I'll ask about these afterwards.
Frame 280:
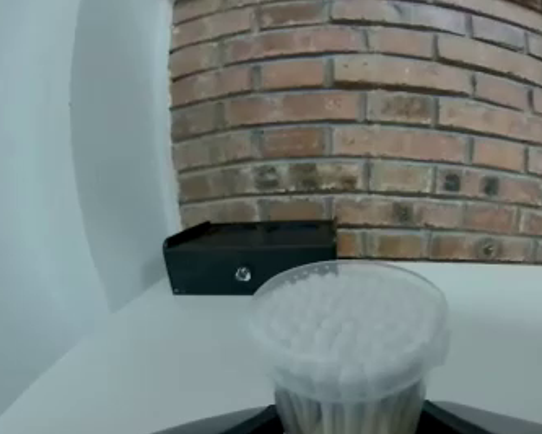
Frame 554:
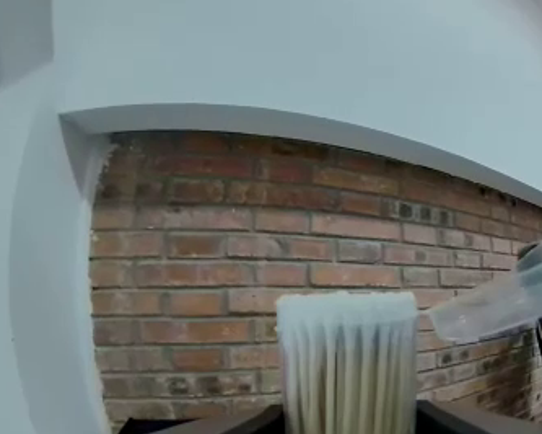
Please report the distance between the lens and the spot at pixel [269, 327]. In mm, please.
Close to 483mm.

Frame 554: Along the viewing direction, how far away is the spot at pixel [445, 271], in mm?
Looks like 540mm.

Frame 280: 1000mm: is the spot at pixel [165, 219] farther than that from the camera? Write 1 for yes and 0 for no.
0

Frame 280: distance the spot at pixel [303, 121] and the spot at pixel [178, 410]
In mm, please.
Looks like 418mm.

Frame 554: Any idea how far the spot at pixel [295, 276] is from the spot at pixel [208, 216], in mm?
220mm

